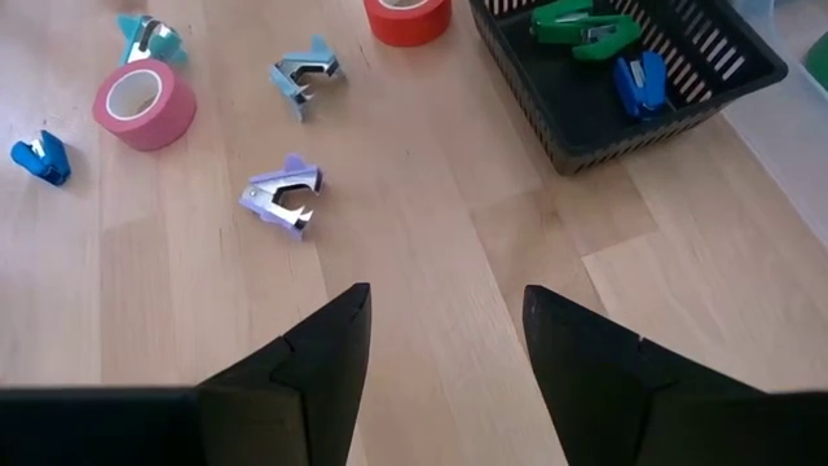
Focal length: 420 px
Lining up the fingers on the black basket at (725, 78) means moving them 6.1 in right and 2.1 in up.
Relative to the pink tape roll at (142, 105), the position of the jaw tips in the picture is lower.
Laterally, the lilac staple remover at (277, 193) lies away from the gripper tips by 3.7 in left.
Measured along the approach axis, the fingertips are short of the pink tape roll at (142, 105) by 8.6 in.
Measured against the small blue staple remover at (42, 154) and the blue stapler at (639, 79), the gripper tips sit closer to the blue stapler.
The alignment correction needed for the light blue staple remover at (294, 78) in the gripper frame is 3.7 in left and 2.1 in up.
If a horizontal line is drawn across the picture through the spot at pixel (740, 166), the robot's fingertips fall below it.
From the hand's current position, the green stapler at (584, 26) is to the right.
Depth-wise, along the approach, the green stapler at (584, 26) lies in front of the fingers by 7.9 in.
